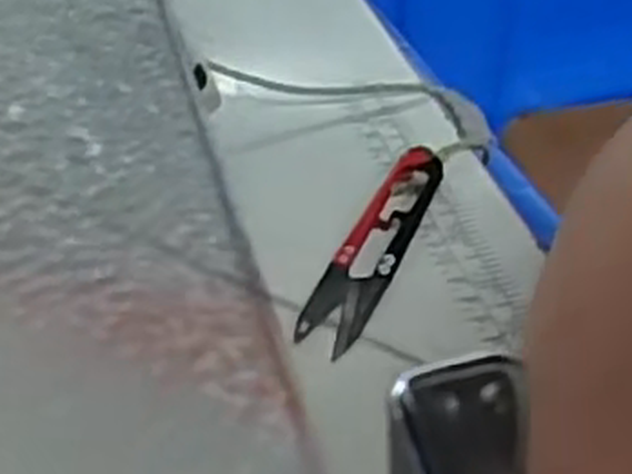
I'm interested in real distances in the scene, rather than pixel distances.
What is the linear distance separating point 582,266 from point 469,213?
9.5cm

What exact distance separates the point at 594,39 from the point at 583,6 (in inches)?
1.46

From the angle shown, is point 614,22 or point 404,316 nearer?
point 404,316

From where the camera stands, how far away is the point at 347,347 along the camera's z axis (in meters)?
0.376

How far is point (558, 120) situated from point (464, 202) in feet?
0.896

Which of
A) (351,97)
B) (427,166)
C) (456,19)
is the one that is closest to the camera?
(427,166)

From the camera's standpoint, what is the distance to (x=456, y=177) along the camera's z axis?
0.444 meters

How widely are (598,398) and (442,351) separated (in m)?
0.081

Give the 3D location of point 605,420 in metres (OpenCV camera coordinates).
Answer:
(0.074, 0.047, 0.297)

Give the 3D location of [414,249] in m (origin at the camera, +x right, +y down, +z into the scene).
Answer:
(0.035, 0.004, 0.410)

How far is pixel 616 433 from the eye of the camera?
0.971ft

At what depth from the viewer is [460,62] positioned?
33.28 inches

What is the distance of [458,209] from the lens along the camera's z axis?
431 mm

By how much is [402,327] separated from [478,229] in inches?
2.51

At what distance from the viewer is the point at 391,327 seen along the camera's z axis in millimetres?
383

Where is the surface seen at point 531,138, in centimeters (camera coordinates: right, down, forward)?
(12.3, -5.6, 66.4)

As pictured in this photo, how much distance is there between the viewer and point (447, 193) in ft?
1.422

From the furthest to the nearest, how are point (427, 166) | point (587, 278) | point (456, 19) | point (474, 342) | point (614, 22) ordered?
point (614, 22) → point (456, 19) → point (427, 166) → point (474, 342) → point (587, 278)

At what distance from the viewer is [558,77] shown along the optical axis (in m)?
0.912

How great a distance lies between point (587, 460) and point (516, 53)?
614 mm

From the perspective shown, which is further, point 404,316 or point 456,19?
point 456,19

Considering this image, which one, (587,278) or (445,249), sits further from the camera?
(445,249)

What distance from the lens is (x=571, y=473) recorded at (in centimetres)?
29.7
